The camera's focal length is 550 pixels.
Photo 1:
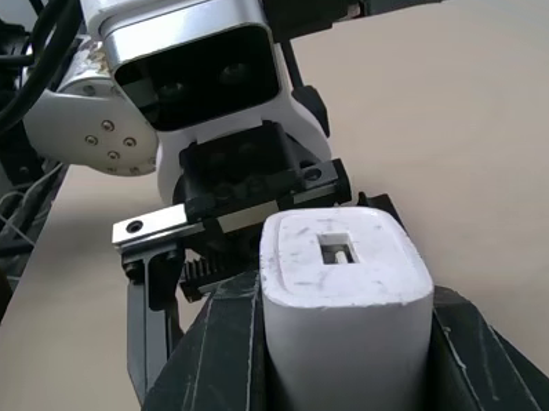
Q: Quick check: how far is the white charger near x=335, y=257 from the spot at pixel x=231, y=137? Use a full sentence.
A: The distance of the white charger near x=335, y=257 from the spot at pixel x=231, y=137 is about 10.5 centimetres.
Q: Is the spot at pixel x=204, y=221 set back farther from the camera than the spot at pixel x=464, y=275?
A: no
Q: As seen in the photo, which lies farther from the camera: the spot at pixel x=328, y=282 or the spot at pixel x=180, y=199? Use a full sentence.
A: Depth comparison of the spot at pixel x=328, y=282 and the spot at pixel x=180, y=199: the farther is the spot at pixel x=180, y=199.
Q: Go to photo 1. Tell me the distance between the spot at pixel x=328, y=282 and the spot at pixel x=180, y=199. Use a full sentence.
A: The distance separating the spot at pixel x=328, y=282 and the spot at pixel x=180, y=199 is roughly 11.6 centimetres.
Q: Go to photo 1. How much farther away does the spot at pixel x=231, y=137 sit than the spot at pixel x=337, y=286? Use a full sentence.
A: From the viewpoint, the spot at pixel x=231, y=137 is farther than the spot at pixel x=337, y=286 by approximately 10.9 centimetres.
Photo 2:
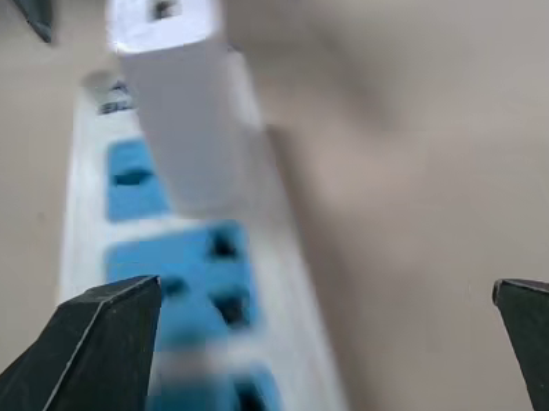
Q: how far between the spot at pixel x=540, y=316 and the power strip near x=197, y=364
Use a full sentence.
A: The spot at pixel x=540, y=316 and the power strip near x=197, y=364 are 6.7 centimetres apart.
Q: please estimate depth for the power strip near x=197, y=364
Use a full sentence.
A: The power strip near x=197, y=364 has a depth from the camera of 11.3 centimetres.
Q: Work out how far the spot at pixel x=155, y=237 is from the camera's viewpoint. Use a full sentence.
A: The spot at pixel x=155, y=237 lies at roughly 13.8 centimetres from the camera.
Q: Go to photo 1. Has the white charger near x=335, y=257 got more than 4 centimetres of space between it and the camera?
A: yes
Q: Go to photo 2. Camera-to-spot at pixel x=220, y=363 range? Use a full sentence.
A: The distance from the camera to the spot at pixel x=220, y=363 is 11.3 centimetres.
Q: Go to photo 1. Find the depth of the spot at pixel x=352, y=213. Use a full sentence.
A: The spot at pixel x=352, y=213 sits 8.5 centimetres from the camera.
